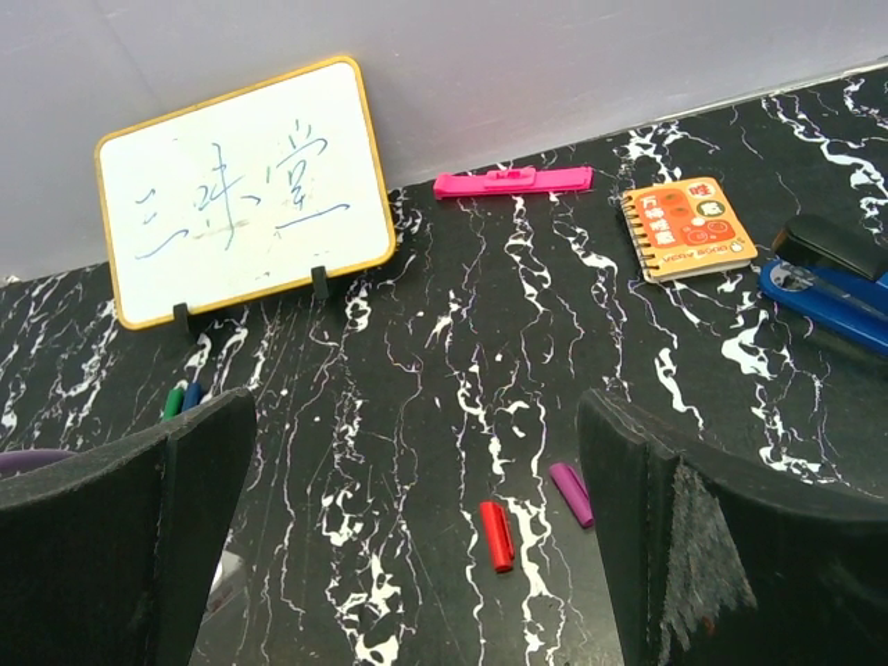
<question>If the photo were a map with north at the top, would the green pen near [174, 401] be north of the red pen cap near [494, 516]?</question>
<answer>Yes</answer>
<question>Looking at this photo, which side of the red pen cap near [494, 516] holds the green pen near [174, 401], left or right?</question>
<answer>Left</answer>
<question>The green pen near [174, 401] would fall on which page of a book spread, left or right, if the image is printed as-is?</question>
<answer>Left</answer>
